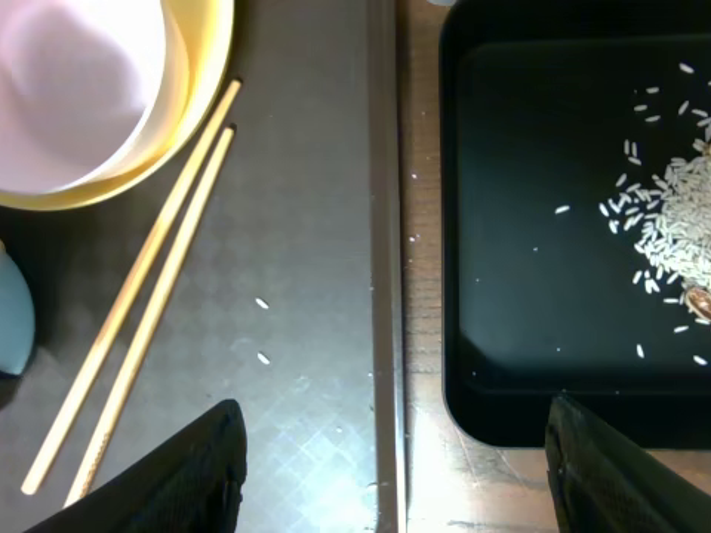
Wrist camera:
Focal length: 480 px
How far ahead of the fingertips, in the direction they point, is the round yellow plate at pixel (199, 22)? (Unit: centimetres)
Close to 17.5 centimetres.
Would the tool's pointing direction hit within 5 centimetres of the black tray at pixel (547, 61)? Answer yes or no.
no
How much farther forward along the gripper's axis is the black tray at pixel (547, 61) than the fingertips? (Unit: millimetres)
170 millimetres.
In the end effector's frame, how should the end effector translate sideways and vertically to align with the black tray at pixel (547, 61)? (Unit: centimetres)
You'd move 7.4 centimetres right and 6.5 centimetres up.
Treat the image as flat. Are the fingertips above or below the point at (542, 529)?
The fingertips appear above the point at (542, 529) in the image.
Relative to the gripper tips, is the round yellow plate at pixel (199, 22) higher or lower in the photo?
In the photo, the round yellow plate at pixel (199, 22) appears higher than the gripper tips.
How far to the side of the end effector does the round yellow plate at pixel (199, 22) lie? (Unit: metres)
It comes to 0.088 metres left.
